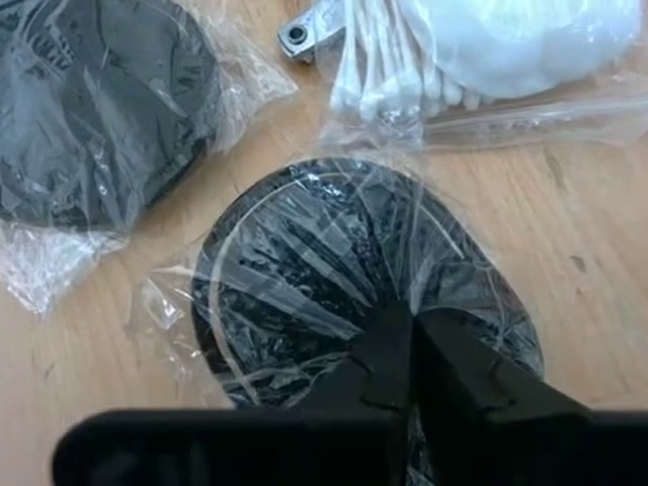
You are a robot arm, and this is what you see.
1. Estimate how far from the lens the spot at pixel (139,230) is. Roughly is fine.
13 centimeters.
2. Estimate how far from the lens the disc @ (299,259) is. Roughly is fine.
10 centimeters.
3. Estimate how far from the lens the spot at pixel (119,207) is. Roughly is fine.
12 centimeters.
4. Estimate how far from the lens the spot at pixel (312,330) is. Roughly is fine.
10 centimeters.
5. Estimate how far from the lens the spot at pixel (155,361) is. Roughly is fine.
12 centimeters.
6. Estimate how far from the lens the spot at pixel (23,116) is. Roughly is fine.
13 centimeters.
